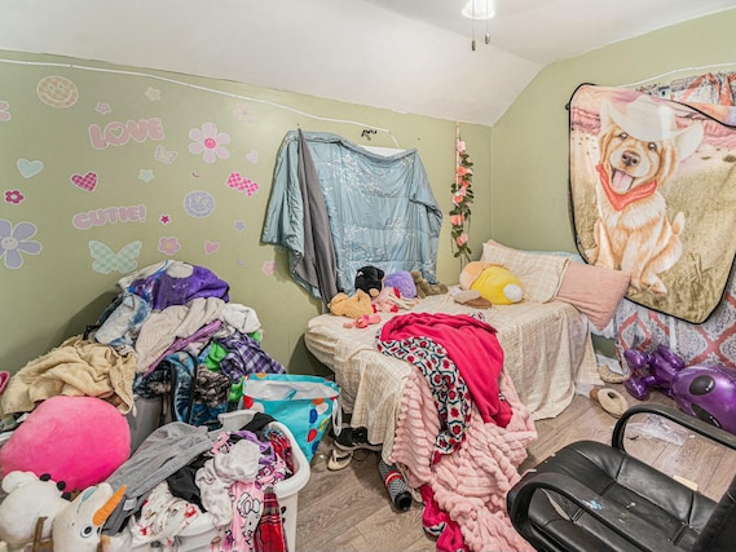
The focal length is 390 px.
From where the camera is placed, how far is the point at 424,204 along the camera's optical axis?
128 inches

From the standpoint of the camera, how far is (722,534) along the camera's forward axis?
755 millimetres

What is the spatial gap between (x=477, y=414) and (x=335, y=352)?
869 mm

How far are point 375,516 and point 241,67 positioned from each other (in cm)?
250

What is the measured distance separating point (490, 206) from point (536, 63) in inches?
50.3

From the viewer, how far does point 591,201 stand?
3059 mm

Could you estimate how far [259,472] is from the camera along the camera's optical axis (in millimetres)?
1433

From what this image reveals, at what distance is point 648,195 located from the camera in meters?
2.74

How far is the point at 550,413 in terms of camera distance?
2471 millimetres

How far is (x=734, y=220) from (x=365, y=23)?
2.60 meters

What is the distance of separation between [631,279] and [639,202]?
0.58 m

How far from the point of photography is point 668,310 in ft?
8.90

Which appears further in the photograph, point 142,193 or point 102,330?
point 142,193

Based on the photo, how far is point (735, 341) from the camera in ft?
8.05

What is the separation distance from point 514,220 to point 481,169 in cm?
59

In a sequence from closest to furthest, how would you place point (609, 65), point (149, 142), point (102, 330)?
point (102, 330), point (149, 142), point (609, 65)

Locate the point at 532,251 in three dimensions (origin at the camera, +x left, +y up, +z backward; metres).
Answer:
(-1.54, 0.23, -3.56)

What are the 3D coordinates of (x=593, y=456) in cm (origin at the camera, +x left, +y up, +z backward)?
(-83, -67, -140)

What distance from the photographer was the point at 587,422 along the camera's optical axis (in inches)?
94.2

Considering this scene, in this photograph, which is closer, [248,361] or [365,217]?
[248,361]

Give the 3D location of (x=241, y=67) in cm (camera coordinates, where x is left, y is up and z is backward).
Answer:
(74, 122, -231)

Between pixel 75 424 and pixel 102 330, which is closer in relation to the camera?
pixel 75 424

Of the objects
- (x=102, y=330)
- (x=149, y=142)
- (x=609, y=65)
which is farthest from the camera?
(x=609, y=65)
